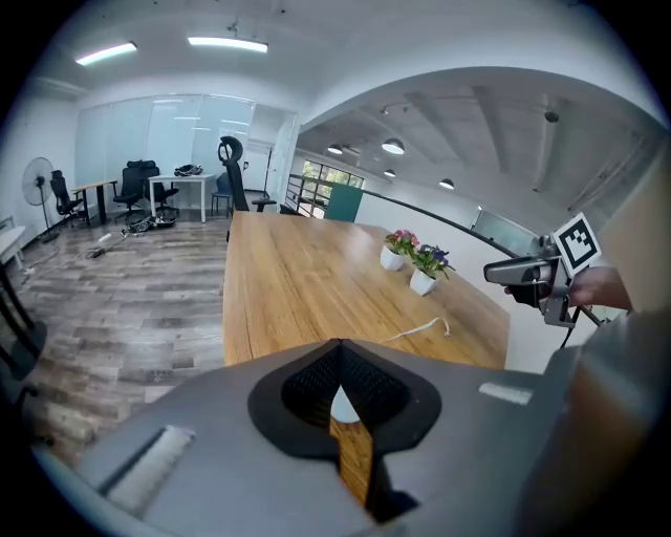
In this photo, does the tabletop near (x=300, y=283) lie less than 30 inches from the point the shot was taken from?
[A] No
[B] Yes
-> [B]
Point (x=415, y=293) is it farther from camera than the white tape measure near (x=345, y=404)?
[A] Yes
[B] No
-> [A]
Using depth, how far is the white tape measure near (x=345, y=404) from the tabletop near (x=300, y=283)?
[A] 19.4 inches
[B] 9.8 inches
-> [B]
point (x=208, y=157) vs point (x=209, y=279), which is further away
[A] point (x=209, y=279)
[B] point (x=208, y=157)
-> [B]
